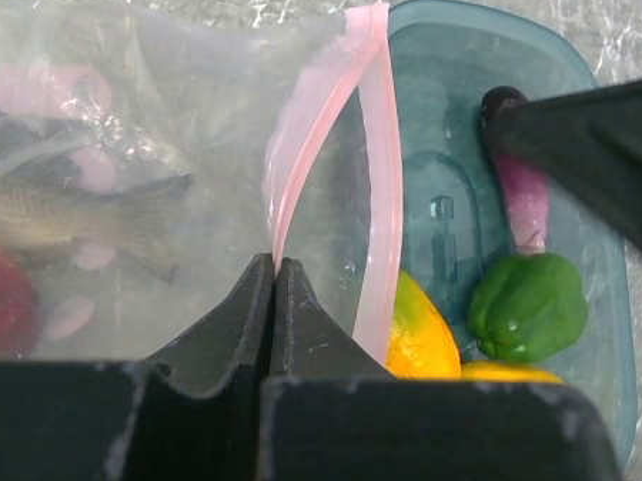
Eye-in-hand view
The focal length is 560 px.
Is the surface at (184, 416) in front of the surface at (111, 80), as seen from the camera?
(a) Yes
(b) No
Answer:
a
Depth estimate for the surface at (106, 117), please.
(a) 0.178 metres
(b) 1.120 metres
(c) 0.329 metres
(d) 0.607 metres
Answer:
c
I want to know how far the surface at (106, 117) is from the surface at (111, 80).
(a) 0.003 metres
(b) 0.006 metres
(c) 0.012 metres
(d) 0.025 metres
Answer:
d
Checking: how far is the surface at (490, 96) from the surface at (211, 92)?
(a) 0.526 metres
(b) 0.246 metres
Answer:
b
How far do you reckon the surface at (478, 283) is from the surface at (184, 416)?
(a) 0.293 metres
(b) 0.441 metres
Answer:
b
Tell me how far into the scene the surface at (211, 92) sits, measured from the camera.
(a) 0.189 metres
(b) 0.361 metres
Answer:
b
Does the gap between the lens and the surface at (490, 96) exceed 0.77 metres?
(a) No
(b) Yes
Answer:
a
